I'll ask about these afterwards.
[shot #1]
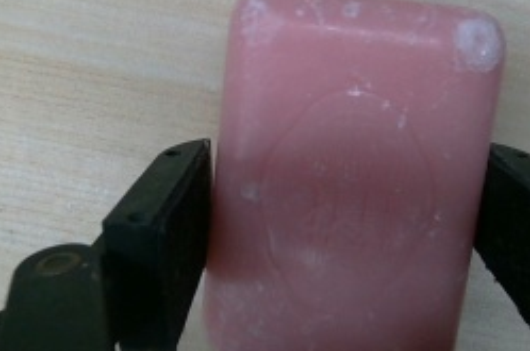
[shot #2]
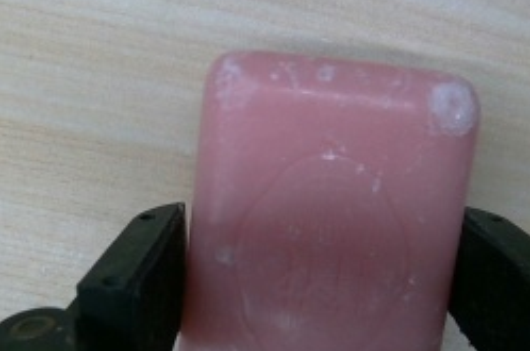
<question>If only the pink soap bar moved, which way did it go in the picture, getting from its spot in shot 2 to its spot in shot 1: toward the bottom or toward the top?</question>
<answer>Toward the top.</answer>
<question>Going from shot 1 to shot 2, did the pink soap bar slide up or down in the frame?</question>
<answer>Down.</answer>
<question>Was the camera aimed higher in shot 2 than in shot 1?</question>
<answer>Yes.</answer>
